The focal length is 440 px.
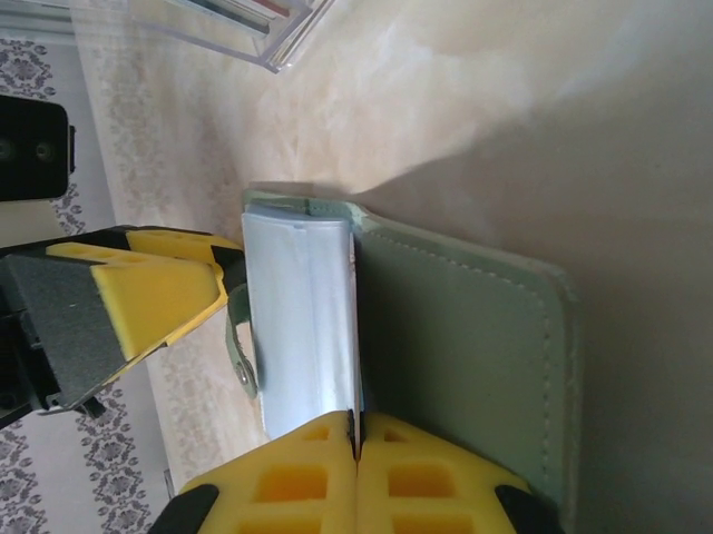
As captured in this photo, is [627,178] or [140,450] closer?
[627,178]

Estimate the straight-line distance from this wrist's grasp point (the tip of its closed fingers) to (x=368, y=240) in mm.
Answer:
48

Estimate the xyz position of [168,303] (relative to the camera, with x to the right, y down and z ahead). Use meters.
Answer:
(-0.067, 0.011, 0.157)

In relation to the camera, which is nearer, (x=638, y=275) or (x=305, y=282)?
(x=638, y=275)

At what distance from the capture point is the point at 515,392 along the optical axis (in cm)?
7.8

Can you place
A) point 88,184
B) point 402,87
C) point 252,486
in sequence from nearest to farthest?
point 252,486
point 402,87
point 88,184

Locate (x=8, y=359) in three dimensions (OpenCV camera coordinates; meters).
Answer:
(-0.132, 0.033, 0.164)

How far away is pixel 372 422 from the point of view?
8.4cm

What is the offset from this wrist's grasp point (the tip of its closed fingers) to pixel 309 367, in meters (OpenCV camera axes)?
(-0.016, -0.004, 0.049)

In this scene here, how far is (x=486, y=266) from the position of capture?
3.25 inches

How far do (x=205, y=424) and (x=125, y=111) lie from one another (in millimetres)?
284

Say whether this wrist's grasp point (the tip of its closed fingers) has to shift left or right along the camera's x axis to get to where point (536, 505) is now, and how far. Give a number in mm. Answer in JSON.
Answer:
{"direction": "right", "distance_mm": 23}

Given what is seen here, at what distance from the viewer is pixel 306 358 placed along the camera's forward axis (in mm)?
142

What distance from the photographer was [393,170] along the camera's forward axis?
10.8cm

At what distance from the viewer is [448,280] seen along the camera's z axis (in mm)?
92

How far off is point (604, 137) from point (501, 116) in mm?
19

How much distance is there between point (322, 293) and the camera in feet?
0.42

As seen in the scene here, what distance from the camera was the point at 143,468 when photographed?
722 mm

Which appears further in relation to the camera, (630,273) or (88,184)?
(88,184)

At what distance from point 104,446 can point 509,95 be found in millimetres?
809

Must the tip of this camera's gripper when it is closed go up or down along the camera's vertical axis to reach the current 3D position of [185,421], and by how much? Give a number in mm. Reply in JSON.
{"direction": "down", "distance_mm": 118}

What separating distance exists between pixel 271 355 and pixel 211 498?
0.11 m

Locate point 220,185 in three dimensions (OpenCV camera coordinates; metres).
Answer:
(-0.067, -0.043, 0.215)

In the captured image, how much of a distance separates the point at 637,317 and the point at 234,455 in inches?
11.56

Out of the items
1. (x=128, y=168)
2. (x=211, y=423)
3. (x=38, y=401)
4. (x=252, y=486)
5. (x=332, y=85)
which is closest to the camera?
(x=252, y=486)

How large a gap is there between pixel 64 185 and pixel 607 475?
0.760 ft

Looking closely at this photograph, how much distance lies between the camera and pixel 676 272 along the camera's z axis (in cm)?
6.2
